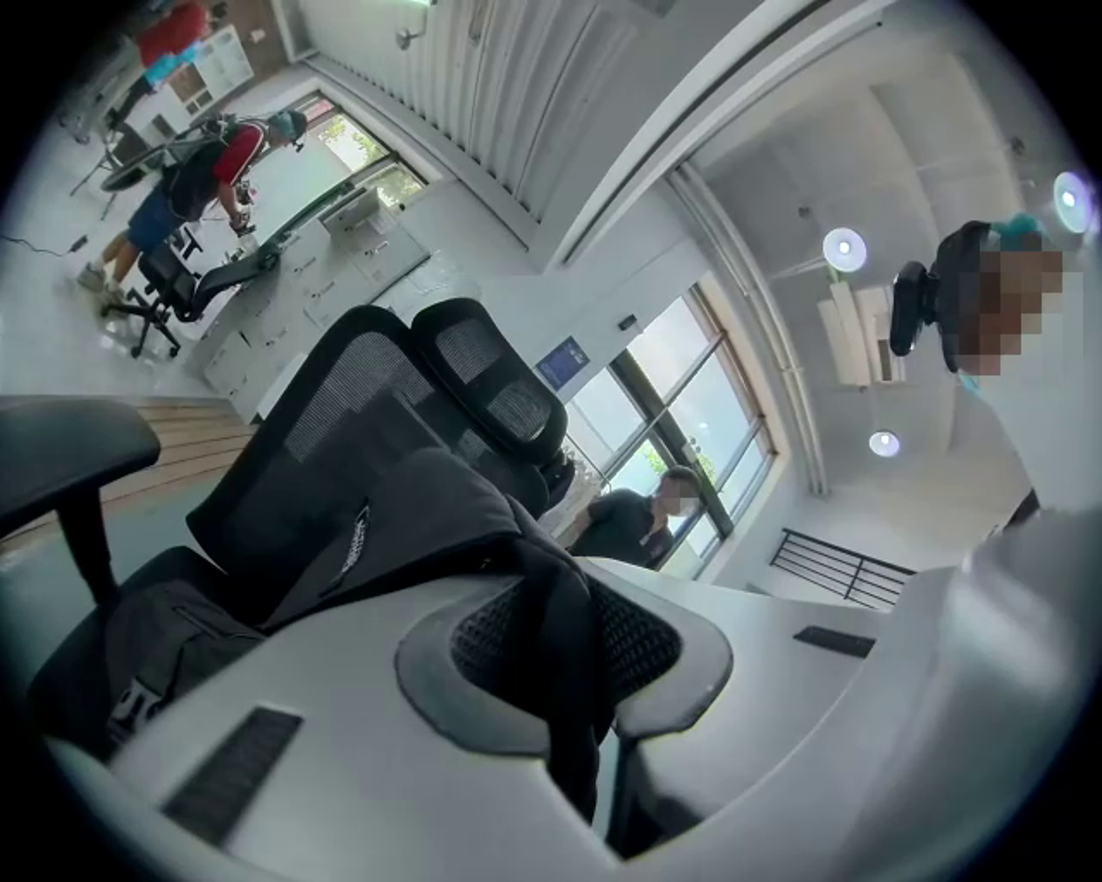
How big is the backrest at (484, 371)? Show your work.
Real span ≈ 35.7 cm
Edge pixels: (431, 307), (552, 455)
Span in the image = √((552 − 431)² + (455 − 307)²) = 191 px
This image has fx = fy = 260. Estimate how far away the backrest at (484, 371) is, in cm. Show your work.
Distance = focal length × real span / span in the image = 260 × 35.7 / 191 = 48.6 cm
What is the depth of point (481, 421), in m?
0.491
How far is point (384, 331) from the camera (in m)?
0.391
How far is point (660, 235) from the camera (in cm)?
259.0
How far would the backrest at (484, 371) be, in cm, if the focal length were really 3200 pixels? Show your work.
Distance = focal length × real span / span in the image = 3200 × 35.7 / 191 = 598.1 cm
